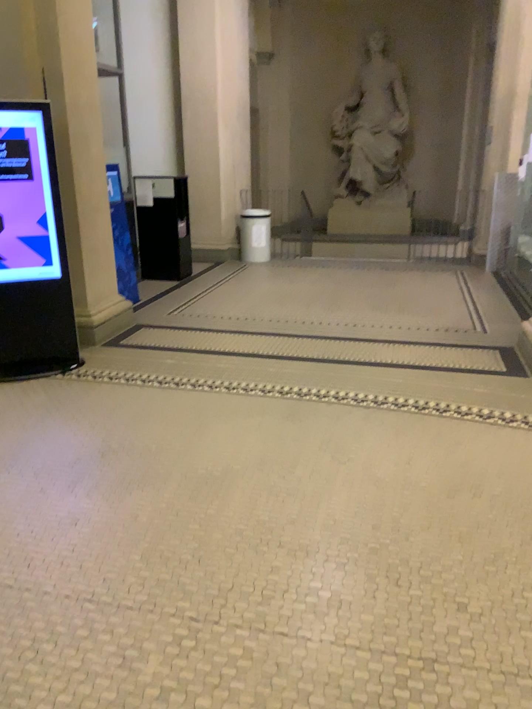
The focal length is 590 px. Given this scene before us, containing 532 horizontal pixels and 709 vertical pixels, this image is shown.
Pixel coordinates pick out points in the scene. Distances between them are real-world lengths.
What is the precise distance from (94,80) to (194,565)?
12.9ft

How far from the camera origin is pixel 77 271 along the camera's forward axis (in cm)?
445

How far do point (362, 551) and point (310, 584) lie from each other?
0.95 feet

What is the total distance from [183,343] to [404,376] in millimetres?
1783

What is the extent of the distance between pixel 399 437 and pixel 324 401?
615 millimetres

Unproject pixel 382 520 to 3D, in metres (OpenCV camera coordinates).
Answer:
(0.50, 0.74, 2.50)

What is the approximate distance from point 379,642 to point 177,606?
26.9 inches

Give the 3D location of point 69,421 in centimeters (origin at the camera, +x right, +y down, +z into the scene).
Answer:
(-116, 44, 347)

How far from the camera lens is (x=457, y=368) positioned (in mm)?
4316

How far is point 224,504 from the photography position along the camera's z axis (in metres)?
2.63

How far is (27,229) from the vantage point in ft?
13.3

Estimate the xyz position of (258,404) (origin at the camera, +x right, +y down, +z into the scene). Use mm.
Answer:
(-45, 360, 3674)

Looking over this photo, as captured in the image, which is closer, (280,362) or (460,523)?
(460,523)

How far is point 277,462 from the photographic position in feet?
9.80

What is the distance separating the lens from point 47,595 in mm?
2078

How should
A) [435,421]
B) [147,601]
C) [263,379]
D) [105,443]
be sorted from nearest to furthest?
[147,601]
[105,443]
[435,421]
[263,379]

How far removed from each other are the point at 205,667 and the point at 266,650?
0.20 meters

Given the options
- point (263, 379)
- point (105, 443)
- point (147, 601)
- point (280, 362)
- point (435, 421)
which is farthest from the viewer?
point (280, 362)

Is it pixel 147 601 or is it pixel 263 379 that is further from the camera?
pixel 263 379

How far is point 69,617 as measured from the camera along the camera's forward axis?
198 centimetres

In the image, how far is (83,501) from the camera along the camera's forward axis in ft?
8.74

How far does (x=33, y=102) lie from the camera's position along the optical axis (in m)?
4.25
